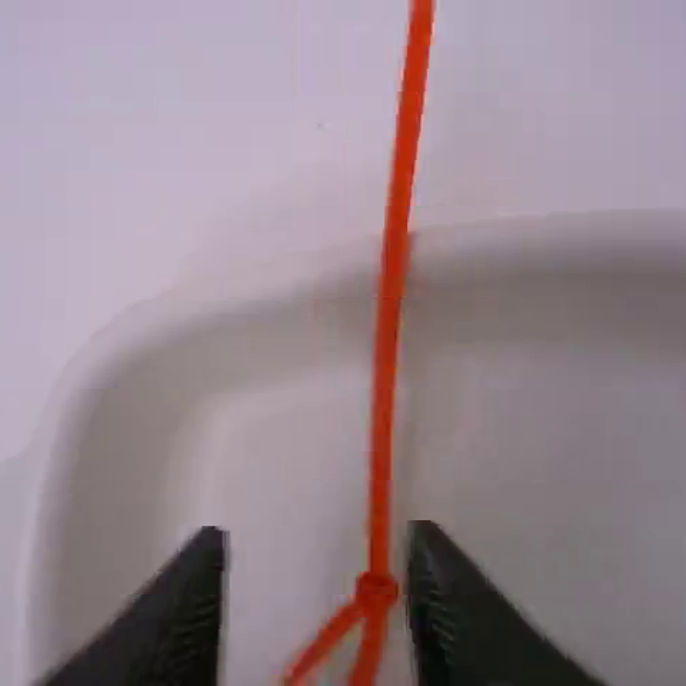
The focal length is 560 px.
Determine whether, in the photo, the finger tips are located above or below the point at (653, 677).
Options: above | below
above
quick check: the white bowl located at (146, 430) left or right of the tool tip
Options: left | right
left
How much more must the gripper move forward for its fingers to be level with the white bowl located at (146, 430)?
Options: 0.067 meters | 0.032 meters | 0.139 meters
0.067 meters
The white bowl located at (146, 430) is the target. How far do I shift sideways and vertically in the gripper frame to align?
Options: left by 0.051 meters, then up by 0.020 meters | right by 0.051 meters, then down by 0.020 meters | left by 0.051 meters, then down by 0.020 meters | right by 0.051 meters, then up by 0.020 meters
left by 0.051 meters, then down by 0.020 meters
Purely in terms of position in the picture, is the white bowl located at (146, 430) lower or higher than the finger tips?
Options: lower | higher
higher
